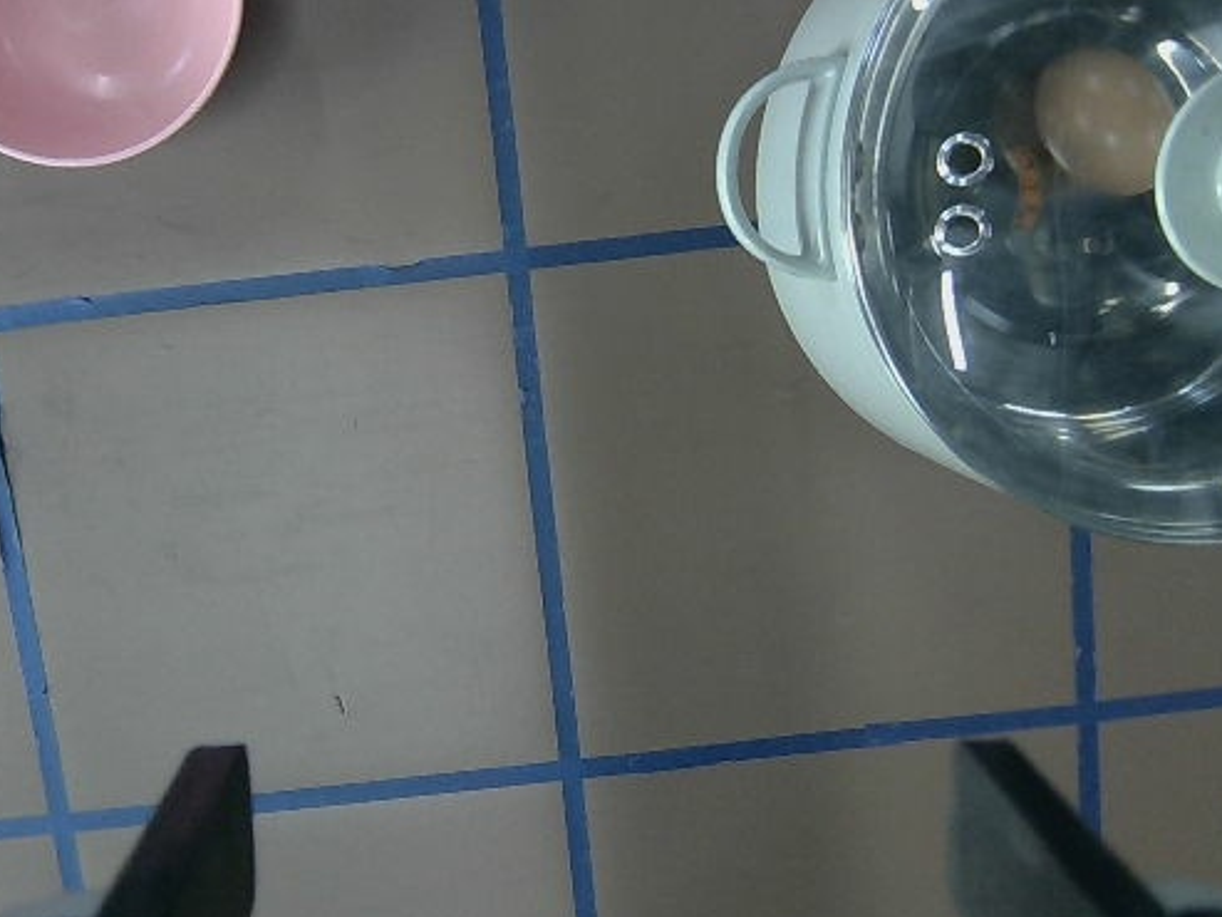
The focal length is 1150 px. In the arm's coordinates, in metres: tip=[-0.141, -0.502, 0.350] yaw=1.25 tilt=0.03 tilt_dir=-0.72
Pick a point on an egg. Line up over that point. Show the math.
Egg: pixel (1101, 107)
Going straight down, the gripper lands at: (541, 386)
Error right in the picture ≈ 0.201 m
Error up in the picture ≈ 0.113 m
Picture right, in the arm's axes = (cos(yaw), sin(yaw)) = (cos(1.25), sin(1.25)) = (0.315, 0.949)
Picture up, in the arm's axes = (-sin(yaw), cos(yaw)) = (-0.949, 0.315)
Move = error right × picture right + error up × picture up = 0.201 × (0.315, 0.949) + 0.113 × (-0.949, 0.315) = (-0.044, 0.226) m
Target = tip + move = (-0.141, -0.502) + (-0.044, 0.226) = (-0.185, -0.276) m
Length of the move = √((-0.044)² + 0.226²) = 0.230 m
Lined up to begin with (within 0.02 m)? 0.230 ≥ 0.02, so no
